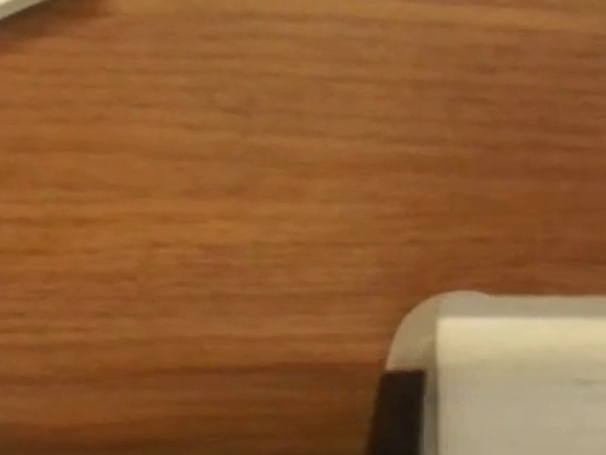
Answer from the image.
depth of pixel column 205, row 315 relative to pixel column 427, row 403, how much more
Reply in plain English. Just about 54mm.
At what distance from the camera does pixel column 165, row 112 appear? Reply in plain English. Somewhere near 202mm.
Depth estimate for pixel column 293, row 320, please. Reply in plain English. It's about 203mm away.
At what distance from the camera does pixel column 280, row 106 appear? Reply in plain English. About 198mm from the camera.
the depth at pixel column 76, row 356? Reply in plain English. Pixel column 76, row 356 sits about 212mm away.
